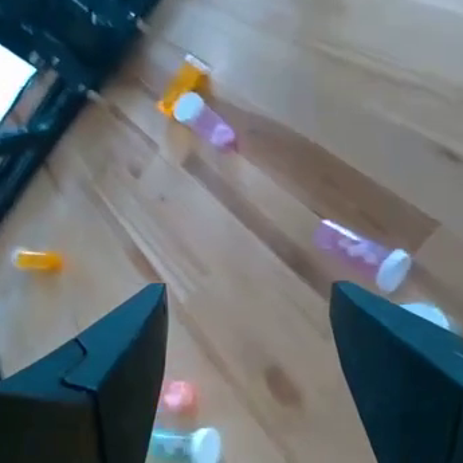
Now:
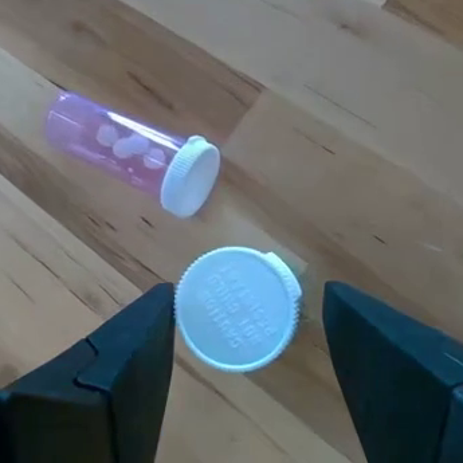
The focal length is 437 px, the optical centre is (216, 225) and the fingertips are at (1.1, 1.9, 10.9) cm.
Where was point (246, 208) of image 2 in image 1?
[424, 291]
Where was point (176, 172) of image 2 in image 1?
[386, 268]
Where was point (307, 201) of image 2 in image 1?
out of view
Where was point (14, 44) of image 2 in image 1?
[293, 189]
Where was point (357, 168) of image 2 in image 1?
out of view
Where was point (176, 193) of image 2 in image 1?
[384, 279]
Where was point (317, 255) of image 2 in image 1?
out of view
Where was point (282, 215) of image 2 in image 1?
[447, 296]
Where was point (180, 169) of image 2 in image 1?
[388, 266]
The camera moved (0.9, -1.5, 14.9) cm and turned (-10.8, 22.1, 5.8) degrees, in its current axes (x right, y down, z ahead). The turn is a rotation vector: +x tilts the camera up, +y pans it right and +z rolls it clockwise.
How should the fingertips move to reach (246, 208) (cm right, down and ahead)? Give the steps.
Match in image 1: (424, 291)
Lens distortion: small, but the shift is too small to rely on once the turn is undone
Depth by eye ≈ 15.8 cm
Right of the camera = (x − centre x) × depth ÷ focal length = (246 − 216) × 15.8 ÷ 437 = 1.1 cm
Down from the camera = (y − centre y) × depth ÷ focal length = (208 − 225) × 15.8 ÷ 437 = -0.6 cm
From the fingertips = (right, down, depth) − fingertips = (1.1, -0.6, 15.8) − (1.1, 1.9, 10.9) = (0.0, -2.5, 4.9) cm
Between the fingers? no
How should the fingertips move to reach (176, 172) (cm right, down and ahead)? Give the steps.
Match in image 1: (386, 268)
Lens distortion: small
Without the rotation = (386, 268) rotated by (10.8, -22.1, -5.8) degrees = (209, 176)
Parallax in x = 209 − 176 = 33 px
Pixels from centre = 209 − 216 = -7 px
Depth = (focal length × move right − pixels from centre × move ahead) ÷ parallax = (437 × 0.9 − (-7) × 14.9) ÷ 33 = (393.3 − (-104.3)) ÷ 33 = 497.6 ÷ 33 = 15.1 cm
Right of the camera = (x − centre x) × depth ÷ focal length = (176 − 216) × 15.1 ÷ 437 = -1.4 cm
Down from the camera = (y − centre y) × depth ÷ focal length = (172 − 225) × 15.1 ÷ 437 = -1.8 cm
From the fingertips = (right, down, depth) − fingertips = (-1.4, -1.8, 15.1) − (1.1, 1.9, 10.9) = (-2.5, -3.7, 4.2) cm
Between the fingers? no
